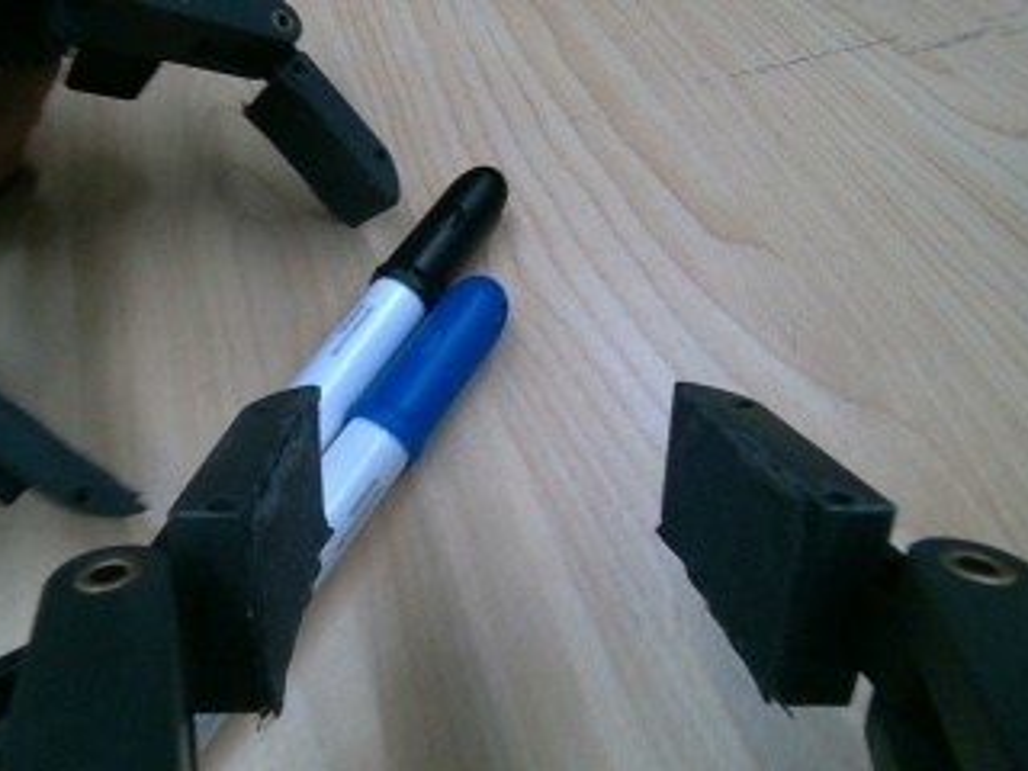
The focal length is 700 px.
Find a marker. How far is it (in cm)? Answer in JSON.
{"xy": [409, 281], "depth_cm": 15.7}
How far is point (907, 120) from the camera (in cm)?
20.8
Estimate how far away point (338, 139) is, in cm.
16.5
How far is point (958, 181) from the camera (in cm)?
19.4
